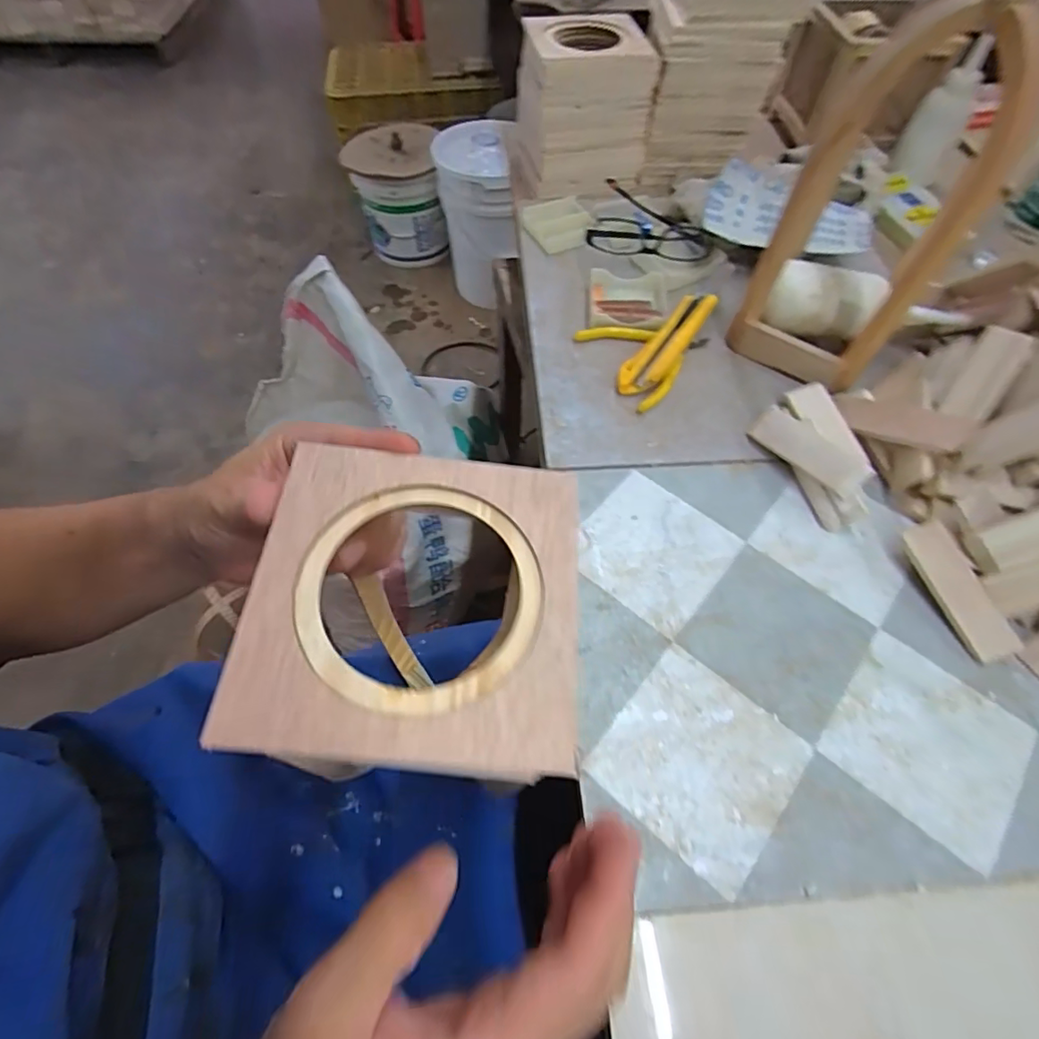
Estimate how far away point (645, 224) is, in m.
0.574
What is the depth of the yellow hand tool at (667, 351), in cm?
50.9
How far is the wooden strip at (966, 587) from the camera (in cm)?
38.4
